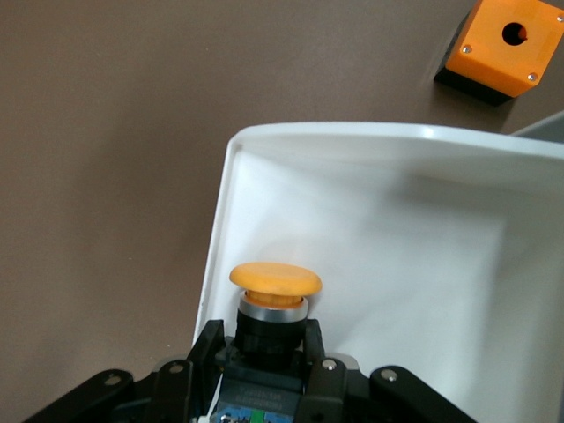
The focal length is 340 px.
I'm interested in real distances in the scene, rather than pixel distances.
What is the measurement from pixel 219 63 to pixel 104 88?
137 mm

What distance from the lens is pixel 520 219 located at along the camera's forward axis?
0.154 metres

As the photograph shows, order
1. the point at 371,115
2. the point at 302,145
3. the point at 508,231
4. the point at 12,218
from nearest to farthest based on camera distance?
the point at 302,145 < the point at 508,231 < the point at 371,115 < the point at 12,218

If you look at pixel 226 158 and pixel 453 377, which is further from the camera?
pixel 453 377

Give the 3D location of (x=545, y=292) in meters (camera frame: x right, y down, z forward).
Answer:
(0.115, 0.035, 0.148)

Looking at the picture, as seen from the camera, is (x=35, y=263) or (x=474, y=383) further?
(x=35, y=263)

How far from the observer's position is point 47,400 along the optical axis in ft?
1.284

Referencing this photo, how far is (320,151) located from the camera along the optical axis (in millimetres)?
141

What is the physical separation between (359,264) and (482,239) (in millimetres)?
59

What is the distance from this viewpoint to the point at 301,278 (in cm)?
14.7

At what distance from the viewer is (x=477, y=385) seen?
0.551ft

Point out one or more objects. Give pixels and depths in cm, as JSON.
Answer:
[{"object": "orange cap", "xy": [275, 280], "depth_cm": 14.0}]

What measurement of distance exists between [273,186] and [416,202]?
6.7 centimetres

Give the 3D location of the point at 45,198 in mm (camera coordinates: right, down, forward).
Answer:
(-278, -16, 393)

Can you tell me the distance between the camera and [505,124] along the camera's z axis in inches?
14.18

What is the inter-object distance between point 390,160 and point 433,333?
0.325 feet

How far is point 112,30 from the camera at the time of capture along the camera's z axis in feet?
1.277

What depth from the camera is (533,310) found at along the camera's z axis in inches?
5.97
